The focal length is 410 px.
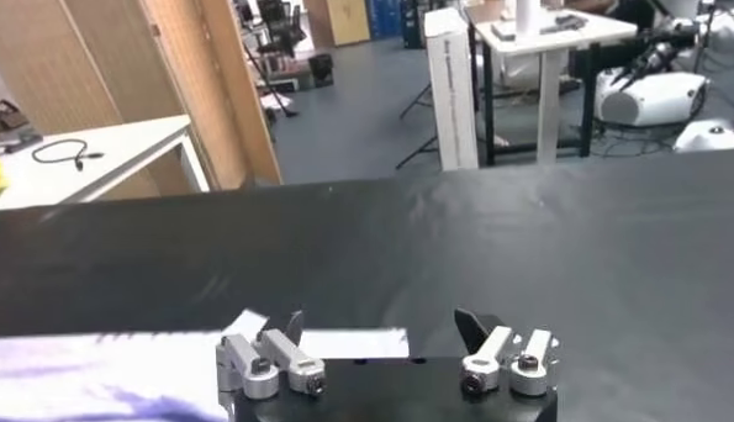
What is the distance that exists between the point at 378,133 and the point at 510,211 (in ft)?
9.176

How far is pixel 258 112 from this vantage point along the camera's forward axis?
218.0 centimetres

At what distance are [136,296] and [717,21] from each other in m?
1.585

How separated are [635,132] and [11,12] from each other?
3.325m

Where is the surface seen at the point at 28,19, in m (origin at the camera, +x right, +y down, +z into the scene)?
(-1.663, -0.942, 1.985)

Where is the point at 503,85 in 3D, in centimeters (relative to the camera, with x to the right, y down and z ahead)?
(113.5, -103.7, 340.7)

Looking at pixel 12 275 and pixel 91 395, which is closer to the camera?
pixel 91 395

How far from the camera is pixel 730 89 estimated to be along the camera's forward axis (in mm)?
2557

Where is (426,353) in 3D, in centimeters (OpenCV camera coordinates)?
(4.7, 11.3, 31.8)

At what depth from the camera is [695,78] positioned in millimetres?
2263

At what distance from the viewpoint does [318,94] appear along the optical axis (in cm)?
466.7

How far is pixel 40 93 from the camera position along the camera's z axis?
218.2 cm

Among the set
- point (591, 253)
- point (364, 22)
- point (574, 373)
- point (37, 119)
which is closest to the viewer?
point (574, 373)

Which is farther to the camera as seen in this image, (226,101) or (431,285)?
(226,101)

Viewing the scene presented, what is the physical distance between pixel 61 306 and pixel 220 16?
6.561 ft

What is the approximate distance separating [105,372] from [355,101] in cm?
395.8

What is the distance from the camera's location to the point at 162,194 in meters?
2.410

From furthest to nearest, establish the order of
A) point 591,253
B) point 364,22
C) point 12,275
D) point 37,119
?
point 364,22 → point 37,119 → point 12,275 → point 591,253

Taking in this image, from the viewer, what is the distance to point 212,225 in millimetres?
576

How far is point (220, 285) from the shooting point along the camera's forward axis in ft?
1.471

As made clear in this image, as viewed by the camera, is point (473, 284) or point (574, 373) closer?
point (574, 373)

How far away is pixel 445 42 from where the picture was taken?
1.132 meters

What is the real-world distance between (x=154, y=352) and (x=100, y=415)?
0.064 meters
